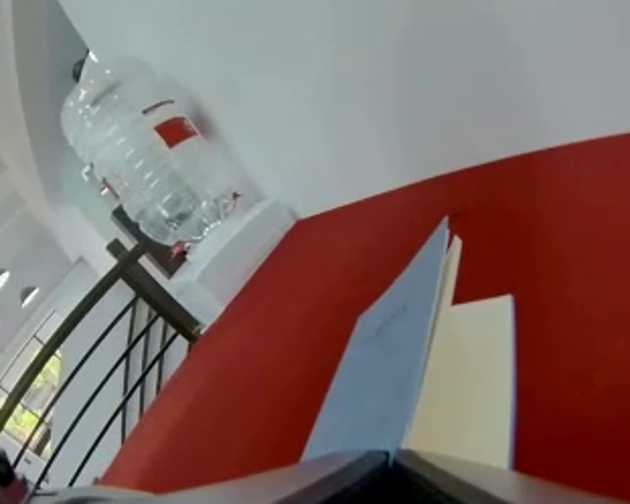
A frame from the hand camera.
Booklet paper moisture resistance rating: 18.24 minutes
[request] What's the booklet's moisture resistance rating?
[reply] The booklet's moisture resistance rating is 18.24 minutes.
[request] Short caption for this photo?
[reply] Open booklet on a red surface
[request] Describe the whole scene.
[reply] A partly open booklet with a pale blue-grey cover stands on a red surface beside a white wall. A large clear plastic bottle with a red label is on a white ledge, near a dark metal railing. The view is tilted, and a window shows greenery in the background.
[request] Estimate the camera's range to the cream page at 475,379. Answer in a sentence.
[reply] It's about 6.7 inches away.
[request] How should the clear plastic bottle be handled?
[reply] Gently, without squeezing its sides
